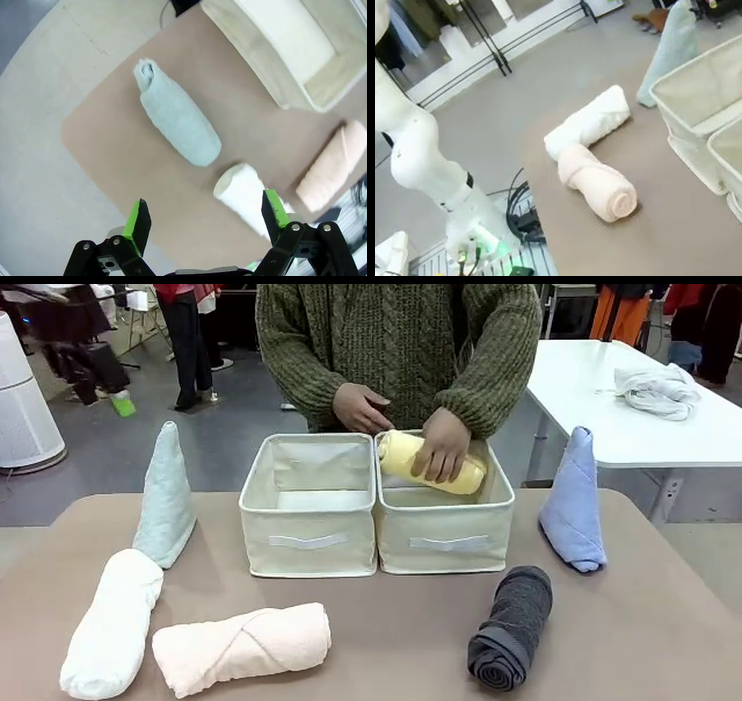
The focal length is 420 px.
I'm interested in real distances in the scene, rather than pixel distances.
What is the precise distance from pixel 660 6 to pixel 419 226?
276.3 centimetres

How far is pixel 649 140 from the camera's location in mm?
910

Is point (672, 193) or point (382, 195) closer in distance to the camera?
point (672, 193)

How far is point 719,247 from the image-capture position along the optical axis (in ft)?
2.019

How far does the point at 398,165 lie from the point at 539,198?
34.0 centimetres

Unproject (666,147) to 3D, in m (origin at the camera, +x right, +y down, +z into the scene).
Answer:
(0.222, 0.017, 0.862)

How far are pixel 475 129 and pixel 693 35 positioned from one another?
2.961 meters

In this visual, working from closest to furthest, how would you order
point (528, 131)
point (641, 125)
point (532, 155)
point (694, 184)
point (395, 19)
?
point (694, 184) → point (641, 125) → point (532, 155) → point (528, 131) → point (395, 19)

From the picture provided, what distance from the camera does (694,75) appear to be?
81.7 centimetres

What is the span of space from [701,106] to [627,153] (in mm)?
188

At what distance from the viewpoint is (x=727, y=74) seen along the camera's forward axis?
0.826 m

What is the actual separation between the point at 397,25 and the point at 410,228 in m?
2.221

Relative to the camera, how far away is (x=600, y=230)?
774 mm

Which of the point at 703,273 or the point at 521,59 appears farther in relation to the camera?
the point at 521,59

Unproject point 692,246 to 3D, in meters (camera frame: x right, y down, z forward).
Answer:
(0.213, 0.172, 0.643)

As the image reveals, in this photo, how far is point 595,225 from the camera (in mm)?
792

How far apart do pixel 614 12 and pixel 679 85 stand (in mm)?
3656

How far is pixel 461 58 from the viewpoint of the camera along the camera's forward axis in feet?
14.841

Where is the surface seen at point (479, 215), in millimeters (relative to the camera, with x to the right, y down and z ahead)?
(-208, 193, 1073)

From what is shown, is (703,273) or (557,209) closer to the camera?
(703,273)

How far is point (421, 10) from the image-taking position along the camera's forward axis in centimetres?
403.8

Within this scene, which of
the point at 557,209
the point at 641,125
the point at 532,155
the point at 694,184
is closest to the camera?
the point at 694,184

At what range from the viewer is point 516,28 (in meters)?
4.462
